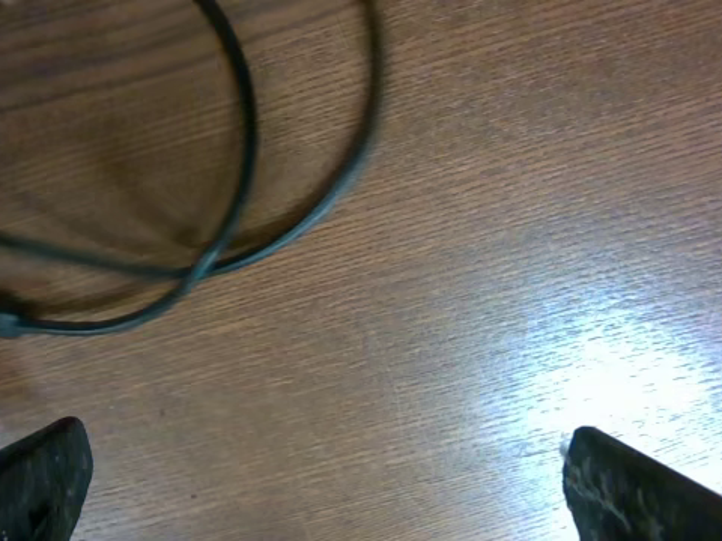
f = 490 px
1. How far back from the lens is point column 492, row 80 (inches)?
7.6 in or so.
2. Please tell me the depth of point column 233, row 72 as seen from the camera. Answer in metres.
0.187 m.
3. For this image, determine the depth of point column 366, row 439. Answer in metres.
0.211 m from the camera.
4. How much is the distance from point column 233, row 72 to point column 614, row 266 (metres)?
It's about 0.173 m.
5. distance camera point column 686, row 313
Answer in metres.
Close to 0.212 m.
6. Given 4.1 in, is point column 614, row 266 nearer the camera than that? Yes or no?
No
